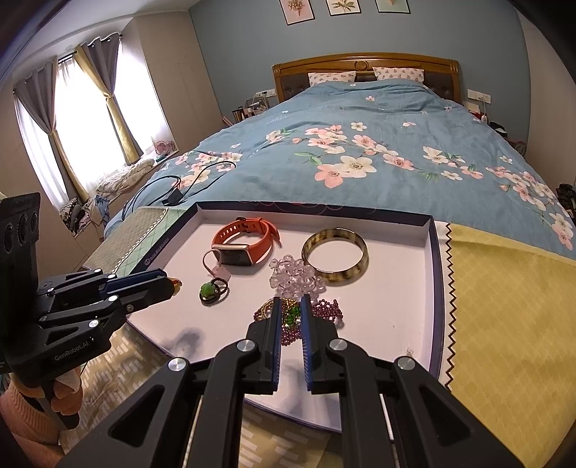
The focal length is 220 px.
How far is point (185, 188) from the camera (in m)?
0.701
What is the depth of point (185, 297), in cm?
21.1
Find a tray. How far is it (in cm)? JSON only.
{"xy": [392, 309], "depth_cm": 15.7}
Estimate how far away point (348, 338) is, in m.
0.149
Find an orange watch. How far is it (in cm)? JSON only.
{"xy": [233, 254], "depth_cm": 21.3}
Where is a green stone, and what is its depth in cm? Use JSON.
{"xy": [207, 289], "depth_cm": 19.8}
